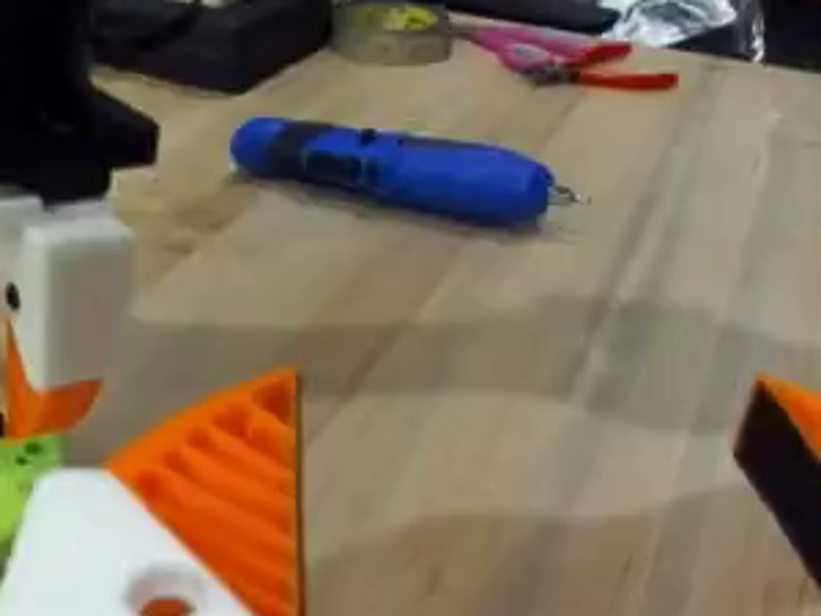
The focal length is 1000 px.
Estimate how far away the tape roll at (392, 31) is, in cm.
87.0
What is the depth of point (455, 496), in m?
0.41
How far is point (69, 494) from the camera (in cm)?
15.5
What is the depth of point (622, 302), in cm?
54.4
